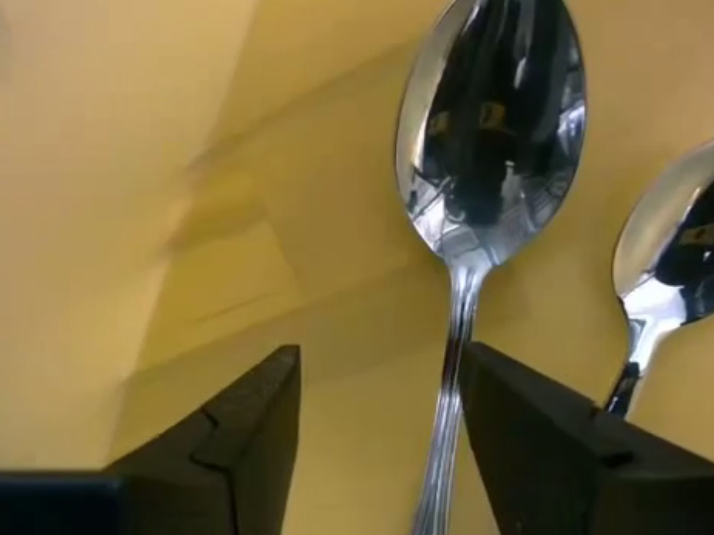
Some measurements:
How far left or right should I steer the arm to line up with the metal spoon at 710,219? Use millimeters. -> Roughly 65 millimetres right for the metal spoon at 710,219.
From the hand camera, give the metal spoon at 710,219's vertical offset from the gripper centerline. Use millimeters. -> Move 32 millimetres up.
